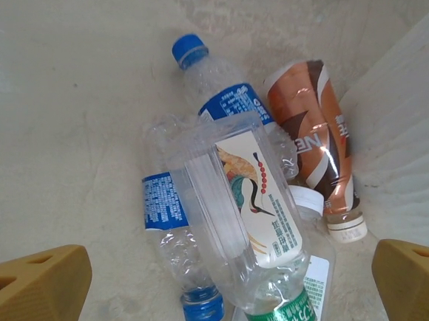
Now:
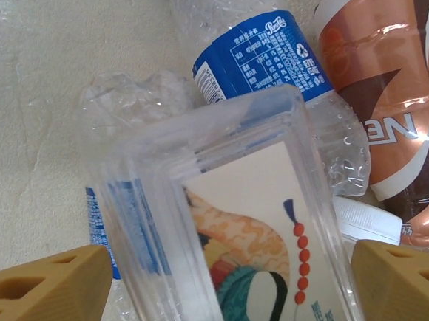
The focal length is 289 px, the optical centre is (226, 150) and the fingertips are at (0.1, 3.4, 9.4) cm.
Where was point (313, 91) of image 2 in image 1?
[264, 122]
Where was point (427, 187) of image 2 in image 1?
[333, 174]
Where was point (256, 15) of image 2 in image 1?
[232, 85]
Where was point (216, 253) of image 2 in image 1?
[228, 168]
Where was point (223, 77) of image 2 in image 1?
[216, 116]
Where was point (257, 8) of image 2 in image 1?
[232, 82]
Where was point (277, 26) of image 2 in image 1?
[243, 90]
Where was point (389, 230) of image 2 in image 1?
[314, 199]
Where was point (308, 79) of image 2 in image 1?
[260, 116]
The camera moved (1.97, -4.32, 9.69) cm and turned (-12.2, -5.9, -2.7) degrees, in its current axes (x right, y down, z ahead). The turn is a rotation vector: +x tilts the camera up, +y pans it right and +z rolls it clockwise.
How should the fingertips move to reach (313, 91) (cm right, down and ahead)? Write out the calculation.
Same point in image 1: (264, 122)
Lens distortion: small
Without the rotation = (264, 122) rotated by (12.2, 5.9, 2.7) degrees = (300, 59)
Shift in y = 59 − 91 = -32 px
Pixels from centre = 59 − 150 = -91 px
Depth = (focal length × move down − pixels from centre × move ahead) ÷ shift = (289 × (-4.32) − (-91) × 9.69) ÷ (-32) = (-1248.48 − (-881.79)) ÷ (-32) = -366.69 ÷ (-32) = 11.5 cm
Right of the camera = (x − centre x) × depth ÷ focal length = (313 − 226) × 11.5 ÷ 289 = 3.5 cm
Down from the camera = (y − centre y) × depth ÷ focal length = (91 − 150) × 11.5 ÷ 289 = -2.3 cm
From the fingertips = (right, down, depth) − fingertips = (3.5, -2.3, 11.5) − (0.1, 3.4, 9.4) = (3.4, -5.7, 2.1) cm
Would the fingertips close on that exact spot? no
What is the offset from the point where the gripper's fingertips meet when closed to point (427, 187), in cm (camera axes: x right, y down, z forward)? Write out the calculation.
Same point in image 1: (333, 174)
Lens distortion: small
Without the rotation = (333, 174) rotated by (12.2, 5.9, 2.7) degrees = (369, 118)
Shift in y = 118 − 187 = -69 px
Pixels from centre = 118 − 150 = -32 px
Depth = (focal length × move down − pixels from centre × move ahead) ÷ shift = (289 × (-4.32) − (-32) × 9.69) ÷ (-69) = (-1248.48 − (-310.08)) ÷ (-69) = -938.4 ÷ (-69) = 13.6 cm
Right of the camera ≈ 9.6 cm
Down from the camera ≈ 1.8 cm
From the fingertips = (right, down, depth) − fingertips = (9.6, 1.8, 13.6) − (0.1, 3.4, 9.4) = (9.5, -1.6, 4.2) cm
Would the fingertips close on that exact spot? no
